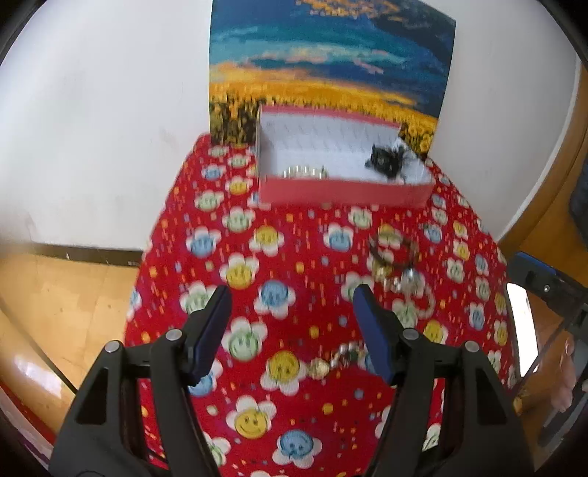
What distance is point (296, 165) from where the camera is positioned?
1.208ft

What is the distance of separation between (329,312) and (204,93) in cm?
45.7

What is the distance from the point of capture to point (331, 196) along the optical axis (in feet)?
0.972

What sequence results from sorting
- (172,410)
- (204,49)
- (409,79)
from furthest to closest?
(409,79)
(204,49)
(172,410)

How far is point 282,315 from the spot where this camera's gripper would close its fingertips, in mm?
83

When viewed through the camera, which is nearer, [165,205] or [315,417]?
[315,417]

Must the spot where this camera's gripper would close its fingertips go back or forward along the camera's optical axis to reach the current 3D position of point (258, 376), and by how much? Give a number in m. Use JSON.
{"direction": "forward", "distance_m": 0.032}

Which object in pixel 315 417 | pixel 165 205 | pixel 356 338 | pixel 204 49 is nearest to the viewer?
pixel 315 417

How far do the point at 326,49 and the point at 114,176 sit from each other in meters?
0.607

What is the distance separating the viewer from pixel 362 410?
0.471 ft

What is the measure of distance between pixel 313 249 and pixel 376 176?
20.8cm

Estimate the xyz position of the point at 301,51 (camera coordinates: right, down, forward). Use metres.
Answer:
(0.019, -0.321, 0.301)

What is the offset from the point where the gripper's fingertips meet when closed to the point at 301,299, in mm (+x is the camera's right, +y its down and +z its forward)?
(11, 29, 84)

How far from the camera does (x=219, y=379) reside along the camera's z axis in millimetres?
156

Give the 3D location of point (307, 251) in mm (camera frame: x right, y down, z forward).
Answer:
(19, 19, 256)

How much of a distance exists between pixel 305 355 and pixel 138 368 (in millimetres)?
151

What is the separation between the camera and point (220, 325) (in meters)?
0.093

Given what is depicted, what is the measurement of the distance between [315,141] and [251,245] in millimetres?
259

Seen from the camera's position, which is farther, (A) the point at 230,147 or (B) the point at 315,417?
(A) the point at 230,147

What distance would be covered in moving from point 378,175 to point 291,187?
189 millimetres

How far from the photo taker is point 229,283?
219 mm

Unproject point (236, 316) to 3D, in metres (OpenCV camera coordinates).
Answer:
(-0.050, 0.077, 0.197)

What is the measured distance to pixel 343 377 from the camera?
0.543 feet

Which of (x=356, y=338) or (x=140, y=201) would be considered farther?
(x=140, y=201)

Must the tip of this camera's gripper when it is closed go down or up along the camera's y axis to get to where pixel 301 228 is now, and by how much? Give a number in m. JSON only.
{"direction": "up", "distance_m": 0.042}

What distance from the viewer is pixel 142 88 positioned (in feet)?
1.096

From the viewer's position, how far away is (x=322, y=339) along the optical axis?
0.189m
